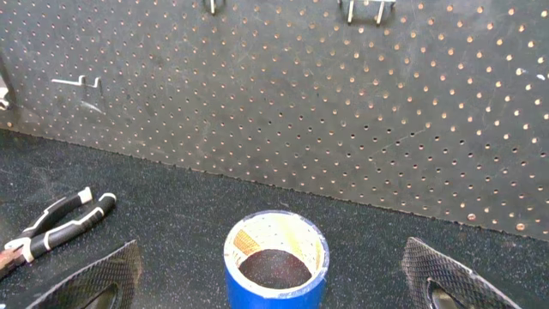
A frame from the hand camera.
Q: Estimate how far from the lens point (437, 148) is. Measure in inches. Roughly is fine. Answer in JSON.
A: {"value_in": 12}
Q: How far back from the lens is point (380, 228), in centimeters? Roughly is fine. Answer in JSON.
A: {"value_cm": 33}
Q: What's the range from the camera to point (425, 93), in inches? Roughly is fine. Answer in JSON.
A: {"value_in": 12}
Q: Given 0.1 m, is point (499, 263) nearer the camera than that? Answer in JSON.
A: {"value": false}
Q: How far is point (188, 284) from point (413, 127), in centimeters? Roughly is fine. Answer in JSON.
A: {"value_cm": 28}
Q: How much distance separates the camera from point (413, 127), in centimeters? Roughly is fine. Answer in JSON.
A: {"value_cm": 31}
